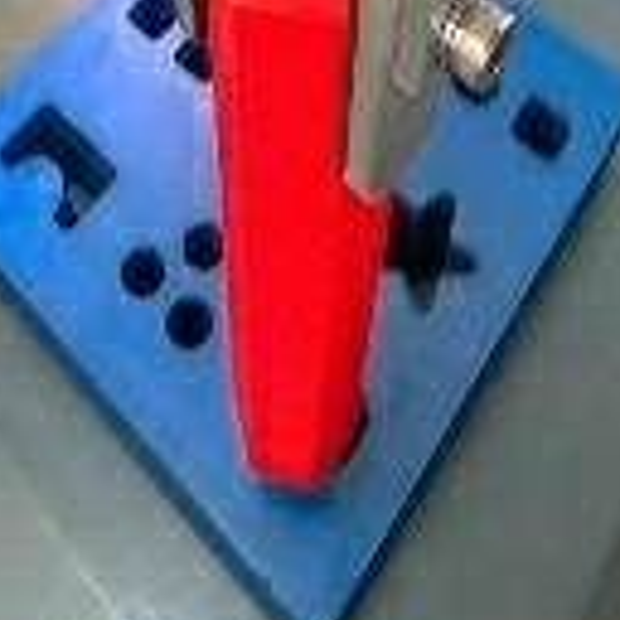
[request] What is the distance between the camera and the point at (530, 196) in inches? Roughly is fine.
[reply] It's 13 inches away.
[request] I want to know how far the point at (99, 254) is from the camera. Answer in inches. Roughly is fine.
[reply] Roughly 12 inches.
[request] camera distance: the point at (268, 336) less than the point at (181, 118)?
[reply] yes
